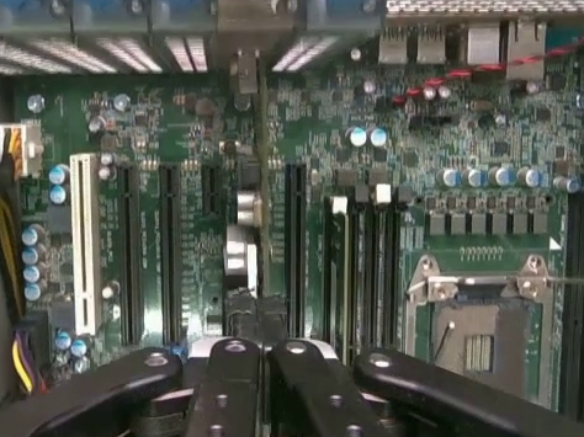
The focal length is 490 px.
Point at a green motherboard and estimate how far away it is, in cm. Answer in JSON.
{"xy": [409, 218], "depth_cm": 24.2}
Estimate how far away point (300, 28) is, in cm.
13.0
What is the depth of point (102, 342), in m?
0.244
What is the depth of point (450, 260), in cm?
24.3
